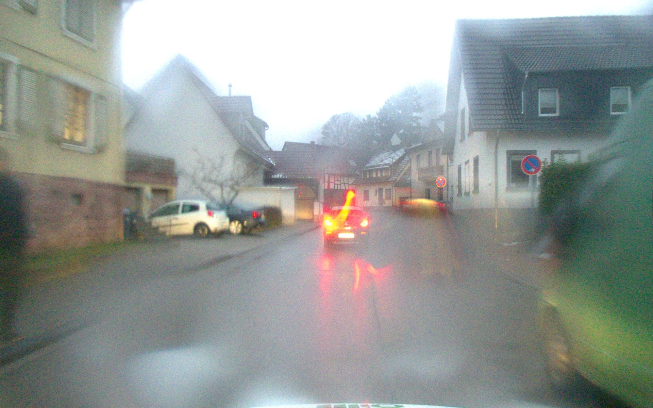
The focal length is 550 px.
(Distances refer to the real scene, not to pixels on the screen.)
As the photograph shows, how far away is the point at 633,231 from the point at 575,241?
854 millimetres

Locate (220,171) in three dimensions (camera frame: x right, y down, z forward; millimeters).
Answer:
(-6843, -1719, 33786)

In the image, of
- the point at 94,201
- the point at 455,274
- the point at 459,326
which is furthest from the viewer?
the point at 94,201

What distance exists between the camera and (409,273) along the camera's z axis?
12676mm

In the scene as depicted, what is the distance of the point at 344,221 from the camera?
18679mm

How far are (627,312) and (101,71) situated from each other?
15.3 meters

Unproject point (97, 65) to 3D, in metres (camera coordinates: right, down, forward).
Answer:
(-6.56, -3.62, 15.39)

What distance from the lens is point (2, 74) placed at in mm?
12210

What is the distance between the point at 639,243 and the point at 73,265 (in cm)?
997

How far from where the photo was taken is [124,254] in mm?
13536

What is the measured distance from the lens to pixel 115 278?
33.2ft

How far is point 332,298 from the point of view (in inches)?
349

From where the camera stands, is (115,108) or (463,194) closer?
(115,108)

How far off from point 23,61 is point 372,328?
10442mm

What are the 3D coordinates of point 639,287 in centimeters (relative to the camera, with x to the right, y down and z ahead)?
(192, 52, 342)

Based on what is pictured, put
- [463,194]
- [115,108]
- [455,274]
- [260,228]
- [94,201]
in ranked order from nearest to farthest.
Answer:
[455,274], [94,201], [115,108], [260,228], [463,194]

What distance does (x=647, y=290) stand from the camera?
335 cm

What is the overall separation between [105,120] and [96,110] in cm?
42

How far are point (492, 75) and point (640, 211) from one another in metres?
22.8

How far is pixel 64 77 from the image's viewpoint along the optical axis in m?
14.0

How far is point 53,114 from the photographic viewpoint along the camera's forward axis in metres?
13.4

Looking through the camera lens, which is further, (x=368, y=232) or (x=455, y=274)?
(x=368, y=232)

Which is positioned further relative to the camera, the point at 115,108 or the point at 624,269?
the point at 115,108
